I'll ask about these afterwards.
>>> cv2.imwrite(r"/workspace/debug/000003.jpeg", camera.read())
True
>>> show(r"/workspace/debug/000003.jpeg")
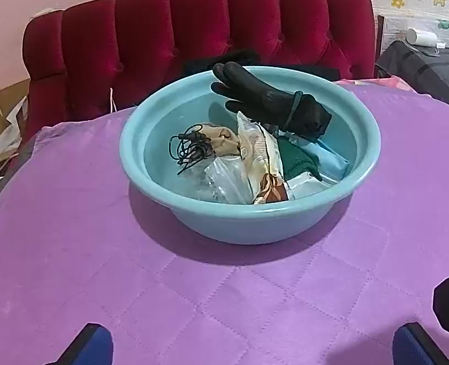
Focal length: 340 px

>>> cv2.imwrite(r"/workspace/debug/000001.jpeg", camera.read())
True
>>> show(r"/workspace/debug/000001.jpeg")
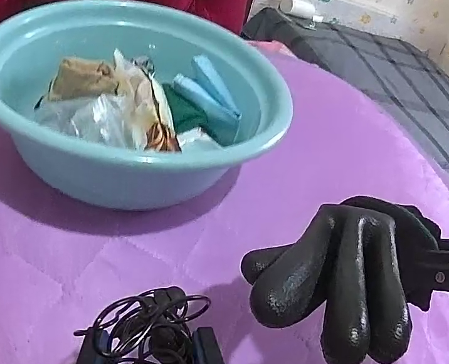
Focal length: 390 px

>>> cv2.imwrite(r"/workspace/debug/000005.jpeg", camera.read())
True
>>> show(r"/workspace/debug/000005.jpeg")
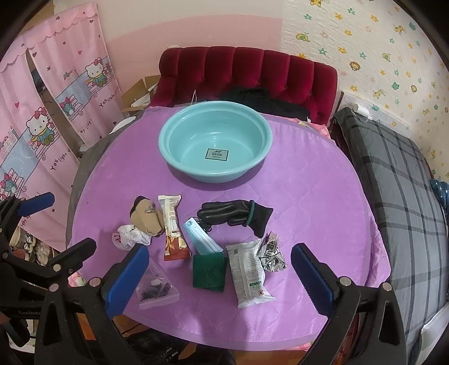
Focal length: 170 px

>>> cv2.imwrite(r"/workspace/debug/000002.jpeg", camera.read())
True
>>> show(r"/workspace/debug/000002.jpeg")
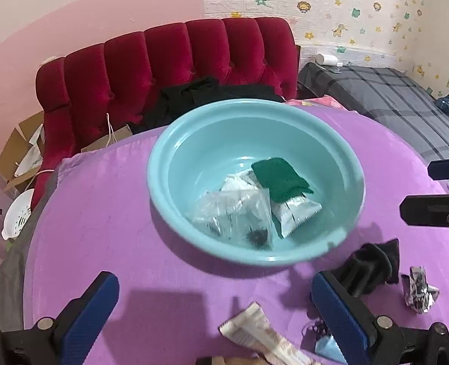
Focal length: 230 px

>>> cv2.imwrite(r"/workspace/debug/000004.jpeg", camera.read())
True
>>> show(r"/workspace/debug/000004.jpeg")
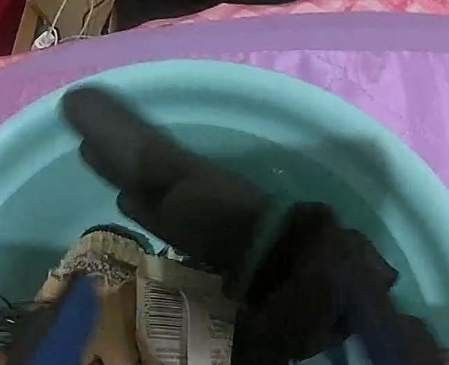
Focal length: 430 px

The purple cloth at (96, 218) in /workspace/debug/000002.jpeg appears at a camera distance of 318 mm.
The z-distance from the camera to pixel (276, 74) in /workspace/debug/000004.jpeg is 169 mm.
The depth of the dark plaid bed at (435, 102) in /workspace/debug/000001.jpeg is 1488 mm.
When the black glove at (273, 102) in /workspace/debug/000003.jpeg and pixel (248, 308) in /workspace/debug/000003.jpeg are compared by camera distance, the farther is the black glove at (273, 102) in /workspace/debug/000003.jpeg.
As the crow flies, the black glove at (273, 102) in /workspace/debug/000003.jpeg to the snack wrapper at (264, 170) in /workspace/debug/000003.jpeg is 95 mm.
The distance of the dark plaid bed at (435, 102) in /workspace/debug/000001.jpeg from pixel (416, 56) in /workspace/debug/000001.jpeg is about 412 mm.
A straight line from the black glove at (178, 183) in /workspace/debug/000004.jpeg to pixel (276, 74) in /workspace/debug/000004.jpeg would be 59 mm long.
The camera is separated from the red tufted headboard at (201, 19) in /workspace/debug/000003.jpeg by 1018 mm.
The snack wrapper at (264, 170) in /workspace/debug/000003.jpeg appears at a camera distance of 333 mm.
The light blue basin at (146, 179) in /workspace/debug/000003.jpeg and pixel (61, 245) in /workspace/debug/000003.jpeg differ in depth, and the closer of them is the light blue basin at (146, 179) in /workspace/debug/000003.jpeg.
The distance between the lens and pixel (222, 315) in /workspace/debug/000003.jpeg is 289 mm.
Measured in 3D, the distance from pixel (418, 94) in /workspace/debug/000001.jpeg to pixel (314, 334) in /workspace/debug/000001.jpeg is 1473 mm.
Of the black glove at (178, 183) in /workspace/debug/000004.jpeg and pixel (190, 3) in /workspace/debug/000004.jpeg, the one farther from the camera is pixel (190, 3) in /workspace/debug/000004.jpeg.
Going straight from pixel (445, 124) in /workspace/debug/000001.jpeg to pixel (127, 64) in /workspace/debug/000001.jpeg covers 1419 mm.
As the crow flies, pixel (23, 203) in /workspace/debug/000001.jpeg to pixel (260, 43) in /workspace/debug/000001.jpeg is 545 mm.
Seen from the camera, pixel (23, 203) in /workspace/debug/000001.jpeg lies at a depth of 276 mm.
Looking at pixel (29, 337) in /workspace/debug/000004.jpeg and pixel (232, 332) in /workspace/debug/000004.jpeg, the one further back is pixel (232, 332) in /workspace/debug/000004.jpeg.
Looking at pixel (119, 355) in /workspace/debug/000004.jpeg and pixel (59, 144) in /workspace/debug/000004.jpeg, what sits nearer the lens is pixel (119, 355) in /workspace/debug/000004.jpeg.
